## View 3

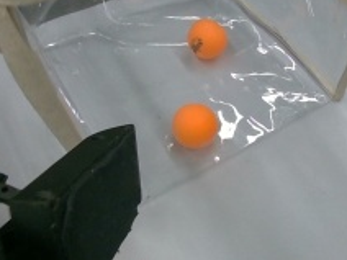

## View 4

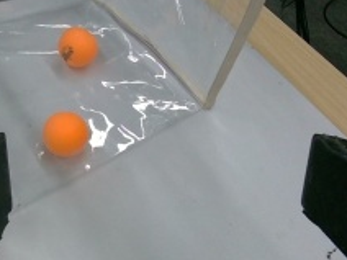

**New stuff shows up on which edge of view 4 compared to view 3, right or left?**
right

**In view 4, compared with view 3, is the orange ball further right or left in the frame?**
left

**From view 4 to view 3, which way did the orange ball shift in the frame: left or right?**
right

